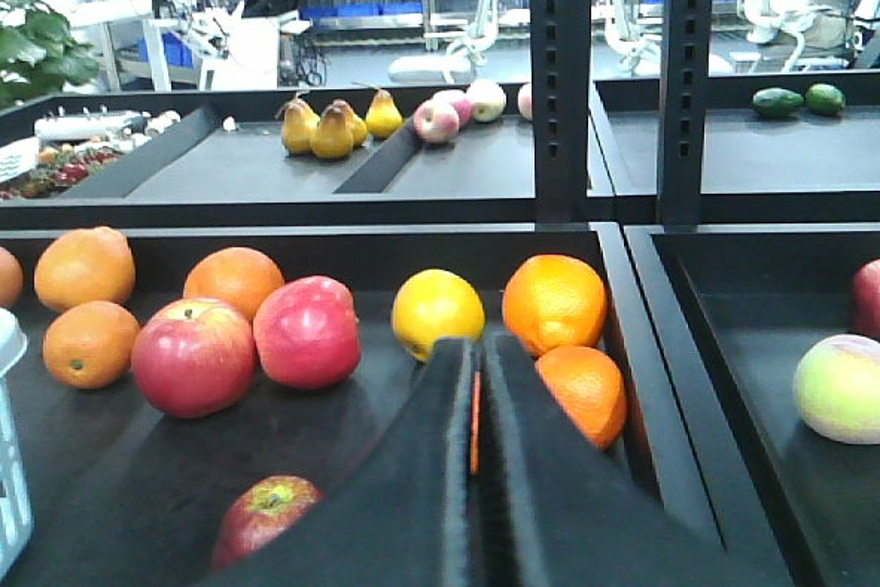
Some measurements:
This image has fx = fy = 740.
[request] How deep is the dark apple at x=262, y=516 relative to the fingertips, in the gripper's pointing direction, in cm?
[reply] 20.5 centimeters in the pointing direction.
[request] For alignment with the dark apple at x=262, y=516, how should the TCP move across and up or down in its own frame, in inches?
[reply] It's 4.3 inches left and 8.7 inches down.
